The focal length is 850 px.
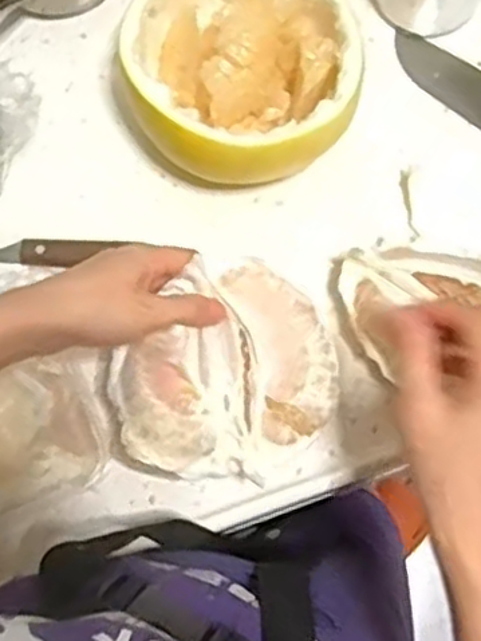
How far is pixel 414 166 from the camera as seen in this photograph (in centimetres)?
60.3

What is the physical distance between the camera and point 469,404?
0.41 metres

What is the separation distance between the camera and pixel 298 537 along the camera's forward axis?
2.180 ft

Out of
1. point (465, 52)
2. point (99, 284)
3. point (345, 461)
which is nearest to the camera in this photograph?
point (99, 284)

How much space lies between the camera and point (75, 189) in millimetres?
622

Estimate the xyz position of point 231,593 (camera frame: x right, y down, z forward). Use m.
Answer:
(-0.005, 0.144, 0.465)

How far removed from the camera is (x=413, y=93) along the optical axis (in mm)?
627

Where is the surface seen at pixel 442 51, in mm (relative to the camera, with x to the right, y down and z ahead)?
(154, -205, 635)

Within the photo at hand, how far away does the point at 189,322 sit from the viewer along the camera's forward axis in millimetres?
510

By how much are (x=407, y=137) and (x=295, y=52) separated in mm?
105

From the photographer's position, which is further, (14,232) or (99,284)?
(14,232)

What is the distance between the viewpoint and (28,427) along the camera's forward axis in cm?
56.2

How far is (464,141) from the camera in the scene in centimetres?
61.3

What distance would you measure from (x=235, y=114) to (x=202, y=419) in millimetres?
209

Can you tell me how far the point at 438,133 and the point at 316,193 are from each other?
10.1 cm

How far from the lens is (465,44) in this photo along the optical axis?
0.63m

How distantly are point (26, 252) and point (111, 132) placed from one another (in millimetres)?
113

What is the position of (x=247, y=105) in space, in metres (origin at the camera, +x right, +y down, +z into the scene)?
(0.005, -0.149, 0.578)

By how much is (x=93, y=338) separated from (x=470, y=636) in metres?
0.24

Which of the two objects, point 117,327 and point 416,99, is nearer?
point 117,327

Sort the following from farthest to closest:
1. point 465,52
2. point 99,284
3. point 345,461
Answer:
1. point 465,52
2. point 345,461
3. point 99,284

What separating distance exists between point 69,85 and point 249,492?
0.33 meters

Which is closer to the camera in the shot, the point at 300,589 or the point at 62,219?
the point at 300,589
